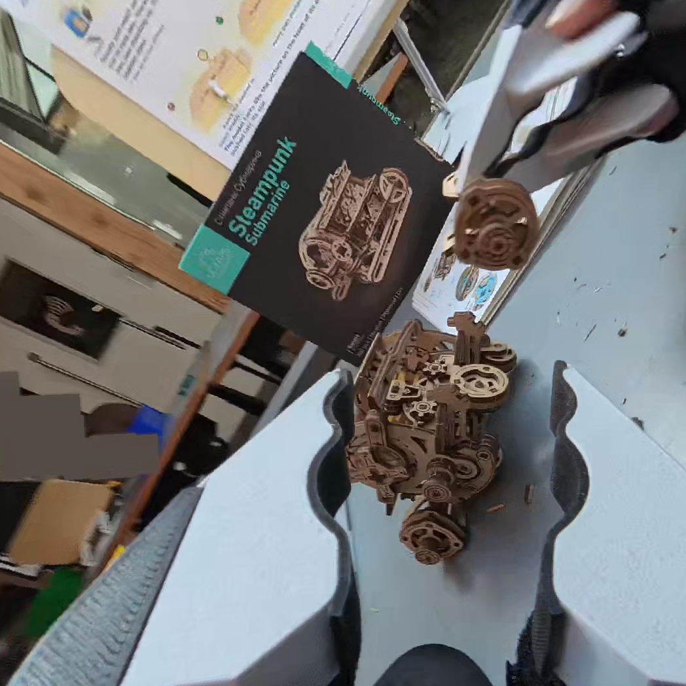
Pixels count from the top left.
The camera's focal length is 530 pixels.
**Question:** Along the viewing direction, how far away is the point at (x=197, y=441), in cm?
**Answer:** The camera is 194.0 centimetres from the point at (x=197, y=441).

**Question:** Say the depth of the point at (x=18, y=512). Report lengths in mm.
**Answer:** Estimated at 2011 millimetres.

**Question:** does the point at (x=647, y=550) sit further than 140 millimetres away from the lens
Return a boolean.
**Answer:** False

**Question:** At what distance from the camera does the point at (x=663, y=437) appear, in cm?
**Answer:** 17.7 centimetres.

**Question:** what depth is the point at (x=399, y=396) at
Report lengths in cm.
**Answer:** I'd say 22.7 centimetres.

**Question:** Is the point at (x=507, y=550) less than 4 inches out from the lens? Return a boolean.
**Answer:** False

